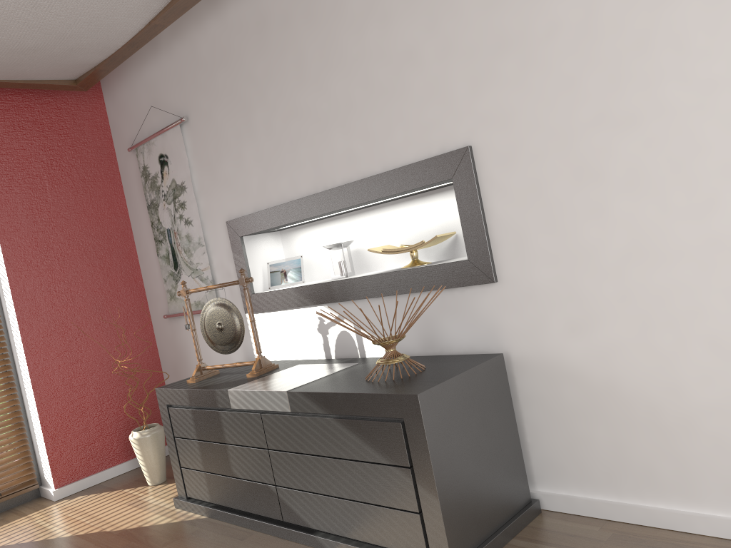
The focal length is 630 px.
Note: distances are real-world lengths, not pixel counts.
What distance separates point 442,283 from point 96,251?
2526mm

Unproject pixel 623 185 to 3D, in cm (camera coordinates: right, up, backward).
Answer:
(80, 27, -197)

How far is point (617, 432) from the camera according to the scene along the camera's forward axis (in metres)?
2.12

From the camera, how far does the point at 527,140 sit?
2.16 meters

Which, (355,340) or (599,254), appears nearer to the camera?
(599,254)

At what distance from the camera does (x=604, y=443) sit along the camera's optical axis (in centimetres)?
216

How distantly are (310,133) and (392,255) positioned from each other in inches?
27.0

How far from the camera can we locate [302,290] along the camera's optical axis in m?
3.08

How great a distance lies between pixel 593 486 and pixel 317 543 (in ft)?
3.38

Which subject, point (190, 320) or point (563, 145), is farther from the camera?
point (190, 320)

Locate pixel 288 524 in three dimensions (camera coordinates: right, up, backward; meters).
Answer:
(-0.31, -1.01, -2.55)

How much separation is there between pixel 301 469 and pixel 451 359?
2.33 feet

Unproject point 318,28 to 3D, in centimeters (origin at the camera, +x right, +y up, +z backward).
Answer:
(-21, 107, -274)

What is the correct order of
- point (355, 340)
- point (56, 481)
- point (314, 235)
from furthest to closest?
point (56, 481) → point (314, 235) → point (355, 340)

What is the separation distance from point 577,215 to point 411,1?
1034 mm

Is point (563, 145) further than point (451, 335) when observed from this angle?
No

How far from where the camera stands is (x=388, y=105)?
2551 millimetres

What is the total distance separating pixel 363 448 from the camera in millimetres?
2154

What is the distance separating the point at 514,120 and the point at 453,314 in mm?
776

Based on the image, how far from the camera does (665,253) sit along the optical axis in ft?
6.29

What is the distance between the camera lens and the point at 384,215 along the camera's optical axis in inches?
118

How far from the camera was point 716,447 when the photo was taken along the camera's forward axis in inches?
75.1

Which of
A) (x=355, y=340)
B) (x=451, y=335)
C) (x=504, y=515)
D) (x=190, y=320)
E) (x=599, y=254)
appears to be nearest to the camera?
(x=599, y=254)
